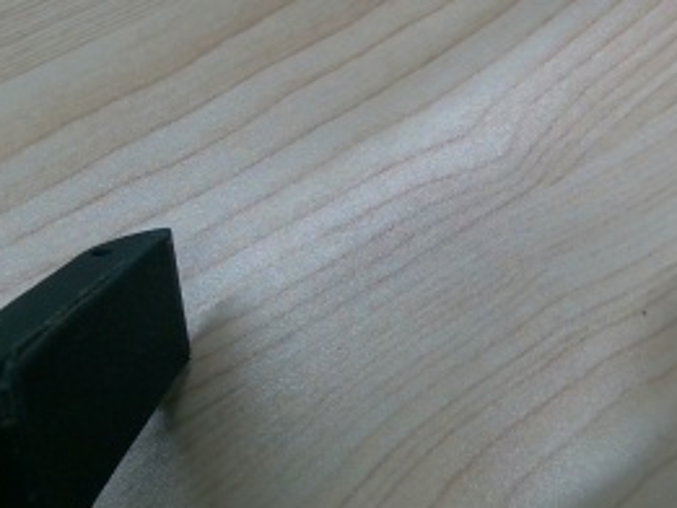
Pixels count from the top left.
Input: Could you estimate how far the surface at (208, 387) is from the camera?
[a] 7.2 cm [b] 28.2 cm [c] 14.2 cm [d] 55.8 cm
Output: c
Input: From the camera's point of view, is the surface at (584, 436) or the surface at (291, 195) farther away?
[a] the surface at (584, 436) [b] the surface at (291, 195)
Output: b
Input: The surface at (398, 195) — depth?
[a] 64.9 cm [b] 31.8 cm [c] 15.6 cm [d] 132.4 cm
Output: c
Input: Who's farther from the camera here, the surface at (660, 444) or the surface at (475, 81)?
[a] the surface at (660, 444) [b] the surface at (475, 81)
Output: b
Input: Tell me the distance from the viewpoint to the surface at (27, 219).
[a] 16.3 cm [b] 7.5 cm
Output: a
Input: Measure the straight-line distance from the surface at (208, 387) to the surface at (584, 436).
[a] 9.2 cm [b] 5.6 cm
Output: a
